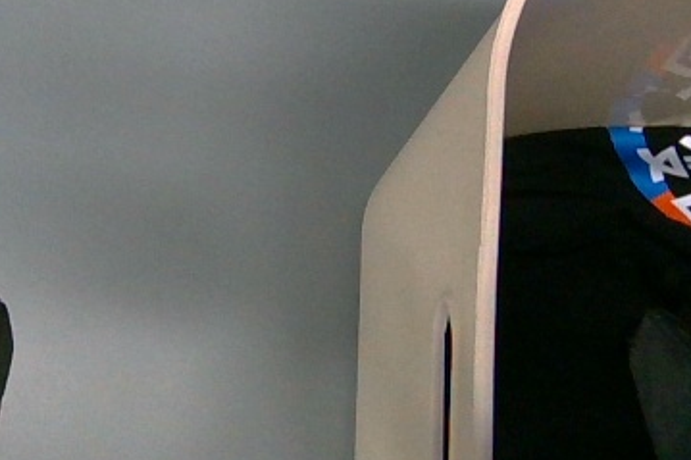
Looking at this frame, should the TCP go left to align with the garment at (628, 291)? Answer yes or no. Answer: No.
What is the forward (approach-axis) distance from the jaw tips to the garment at (628, 291)? Answer: 17.2 cm in the pointing direction.
